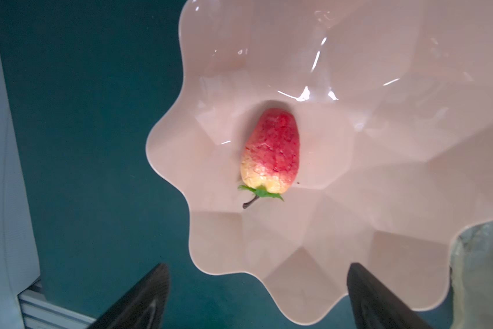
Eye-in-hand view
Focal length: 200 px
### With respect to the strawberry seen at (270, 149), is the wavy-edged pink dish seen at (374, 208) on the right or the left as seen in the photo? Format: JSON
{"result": "right"}

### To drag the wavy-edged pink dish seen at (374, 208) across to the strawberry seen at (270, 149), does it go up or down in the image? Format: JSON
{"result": "up"}

